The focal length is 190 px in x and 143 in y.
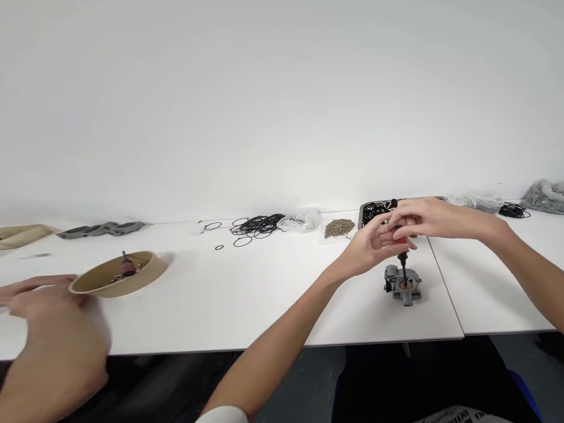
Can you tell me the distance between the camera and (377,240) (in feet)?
0.90

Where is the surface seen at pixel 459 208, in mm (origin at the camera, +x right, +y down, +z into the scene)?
(188, -4, 159)

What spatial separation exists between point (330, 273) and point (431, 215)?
0.559ft

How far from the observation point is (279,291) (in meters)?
0.60

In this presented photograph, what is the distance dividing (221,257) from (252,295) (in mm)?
183

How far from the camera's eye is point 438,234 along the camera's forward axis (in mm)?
179

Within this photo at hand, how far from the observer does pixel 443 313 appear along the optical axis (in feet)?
0.88

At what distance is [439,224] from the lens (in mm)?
174

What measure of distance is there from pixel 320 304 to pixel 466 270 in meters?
0.34

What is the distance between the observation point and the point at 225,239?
0.81 m

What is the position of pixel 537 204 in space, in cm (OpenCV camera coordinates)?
(75.5, -3.0, 32.4)

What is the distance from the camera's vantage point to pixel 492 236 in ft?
0.44

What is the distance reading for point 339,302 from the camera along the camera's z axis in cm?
39.4

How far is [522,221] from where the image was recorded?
0.33m

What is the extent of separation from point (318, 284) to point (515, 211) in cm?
65.3

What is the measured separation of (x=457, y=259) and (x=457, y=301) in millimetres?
127

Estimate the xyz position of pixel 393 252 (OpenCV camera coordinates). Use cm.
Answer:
(13.7, 7.6, 22.7)

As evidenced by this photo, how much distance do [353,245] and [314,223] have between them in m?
0.42
